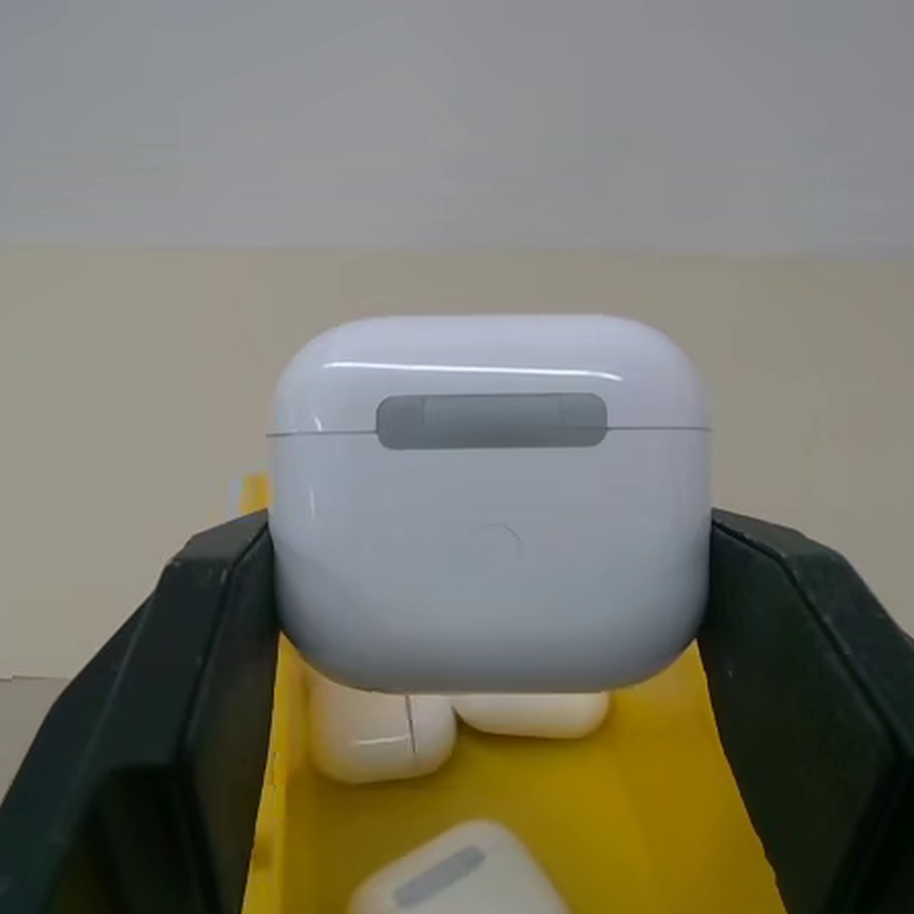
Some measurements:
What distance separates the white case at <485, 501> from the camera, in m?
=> 0.085 m.
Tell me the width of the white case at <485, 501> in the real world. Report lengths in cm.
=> 4.8 cm.
